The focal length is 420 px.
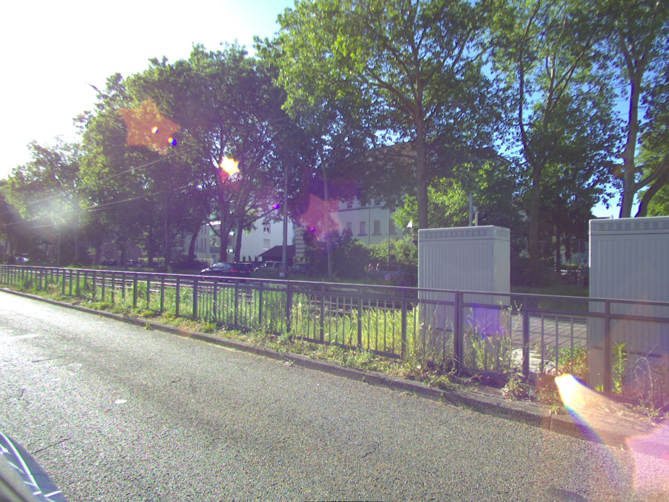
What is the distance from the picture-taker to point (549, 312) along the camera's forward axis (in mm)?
3881

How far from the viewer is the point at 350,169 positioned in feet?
109

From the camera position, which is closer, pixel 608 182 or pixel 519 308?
pixel 519 308

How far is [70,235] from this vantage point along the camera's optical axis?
7819 cm

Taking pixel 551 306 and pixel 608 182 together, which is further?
pixel 608 182

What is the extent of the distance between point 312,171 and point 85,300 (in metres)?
25.8

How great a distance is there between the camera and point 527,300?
392 cm

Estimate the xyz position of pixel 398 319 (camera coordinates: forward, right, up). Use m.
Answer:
(10.21, 1.58, -1.65)

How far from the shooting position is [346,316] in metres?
11.5

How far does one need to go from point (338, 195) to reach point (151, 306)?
28.6m

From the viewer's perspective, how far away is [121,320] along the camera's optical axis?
9477mm

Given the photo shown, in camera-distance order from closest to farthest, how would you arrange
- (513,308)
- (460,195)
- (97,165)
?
(513,308) → (460,195) → (97,165)

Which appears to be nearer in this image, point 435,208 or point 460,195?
point 460,195

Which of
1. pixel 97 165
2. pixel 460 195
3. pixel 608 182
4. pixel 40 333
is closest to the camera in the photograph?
pixel 40 333

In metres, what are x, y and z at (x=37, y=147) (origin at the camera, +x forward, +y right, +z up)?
(58.19, -40.30, 13.74)

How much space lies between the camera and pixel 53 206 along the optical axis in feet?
236

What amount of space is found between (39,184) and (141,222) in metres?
21.3

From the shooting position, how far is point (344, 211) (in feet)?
179

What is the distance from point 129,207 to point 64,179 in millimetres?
11198

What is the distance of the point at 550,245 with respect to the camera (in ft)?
135

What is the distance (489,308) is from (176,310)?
7.46 m

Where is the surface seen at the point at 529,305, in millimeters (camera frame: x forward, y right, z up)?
(3959, 1894, -507)

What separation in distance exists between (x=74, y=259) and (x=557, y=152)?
76.2m
